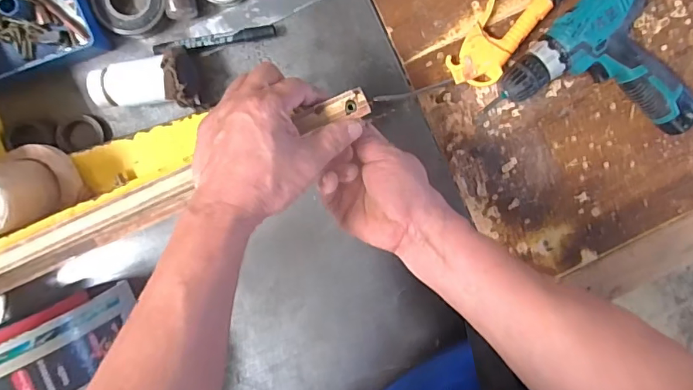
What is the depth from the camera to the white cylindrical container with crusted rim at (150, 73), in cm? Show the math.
Edge pixels: (85, 81), (201, 81)
Real span across the view ≈ 12.0 cm
Span in pixels = 201 - 85 = 116 px
Focal length ≈ 470 px
Depth = focal length * real span / span in pixels = 470 * 12.0 / 116 = 48.6 cm
